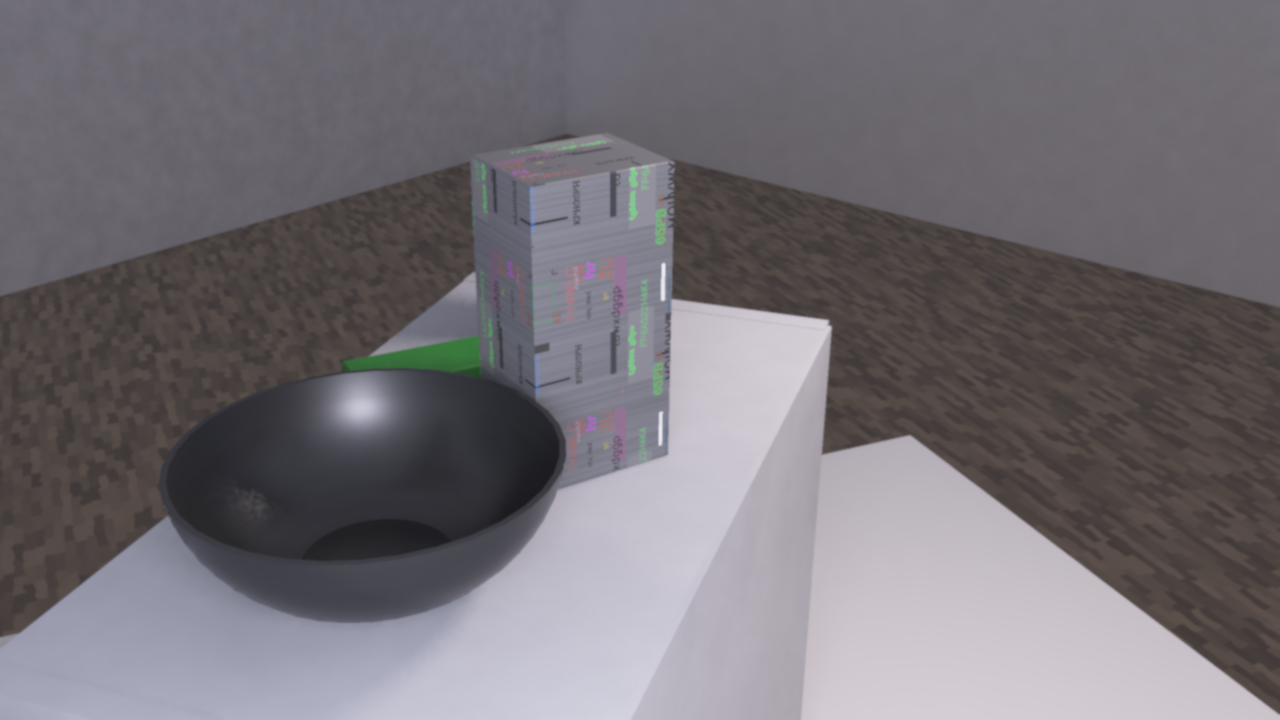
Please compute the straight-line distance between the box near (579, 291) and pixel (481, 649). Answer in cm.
17.9 cm.

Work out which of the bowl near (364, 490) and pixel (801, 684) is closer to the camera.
The bowl near (364, 490).

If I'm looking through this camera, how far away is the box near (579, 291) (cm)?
63.0 cm.

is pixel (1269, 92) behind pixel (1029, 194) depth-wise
No.

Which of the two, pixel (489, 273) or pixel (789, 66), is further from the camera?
Pixel (789, 66).

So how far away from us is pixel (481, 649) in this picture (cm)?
54.9 cm.

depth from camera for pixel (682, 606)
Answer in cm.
57.8 cm.

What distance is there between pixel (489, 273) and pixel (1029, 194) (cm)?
377.7 cm.

